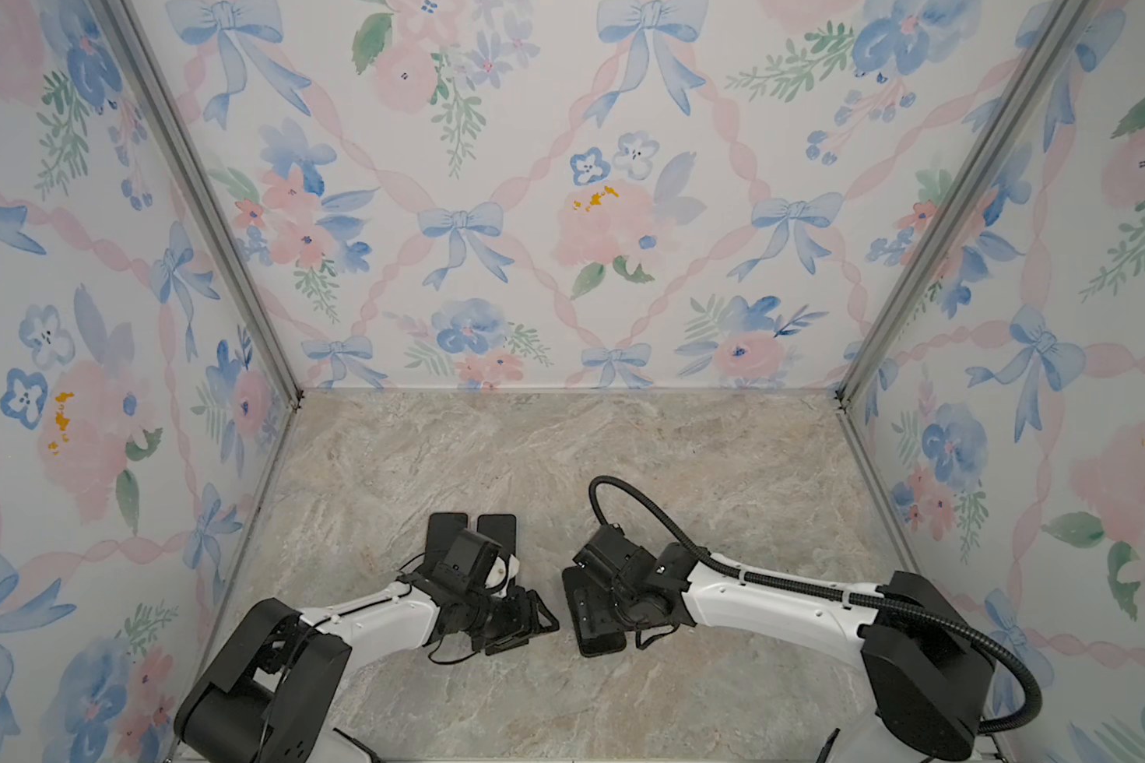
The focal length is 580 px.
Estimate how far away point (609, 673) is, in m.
0.869
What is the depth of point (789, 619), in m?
0.521
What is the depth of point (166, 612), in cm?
85.2
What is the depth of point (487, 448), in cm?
114.1
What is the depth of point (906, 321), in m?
1.085
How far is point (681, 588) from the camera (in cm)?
60.0
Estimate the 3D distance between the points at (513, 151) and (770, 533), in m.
0.764
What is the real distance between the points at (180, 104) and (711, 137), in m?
0.776
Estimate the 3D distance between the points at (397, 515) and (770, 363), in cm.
82.1
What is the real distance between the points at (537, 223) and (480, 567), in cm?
58.8
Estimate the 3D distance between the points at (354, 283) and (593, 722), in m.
0.844
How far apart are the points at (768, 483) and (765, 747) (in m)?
0.468
